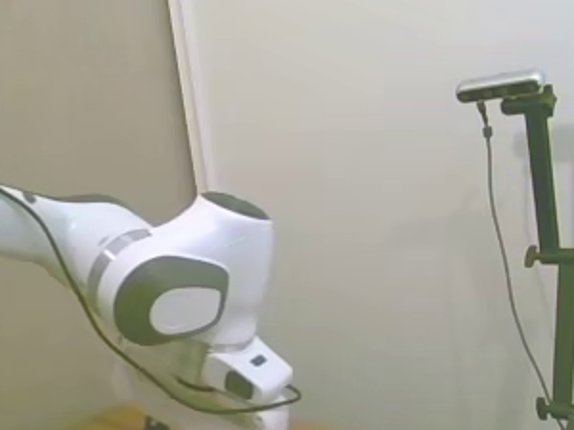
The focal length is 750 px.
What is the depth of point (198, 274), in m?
0.645
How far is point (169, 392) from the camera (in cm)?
78.0
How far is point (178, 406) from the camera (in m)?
0.778
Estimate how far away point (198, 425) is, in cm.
77.2
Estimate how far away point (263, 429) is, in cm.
72.6
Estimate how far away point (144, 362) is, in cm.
78.5
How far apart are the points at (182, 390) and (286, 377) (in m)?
0.111
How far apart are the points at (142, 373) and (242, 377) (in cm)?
13.6
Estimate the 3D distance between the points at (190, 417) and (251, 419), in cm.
7.4
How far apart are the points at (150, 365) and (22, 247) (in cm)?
19.0
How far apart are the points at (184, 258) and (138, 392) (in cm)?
21.6
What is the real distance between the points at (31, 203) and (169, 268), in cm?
14.1
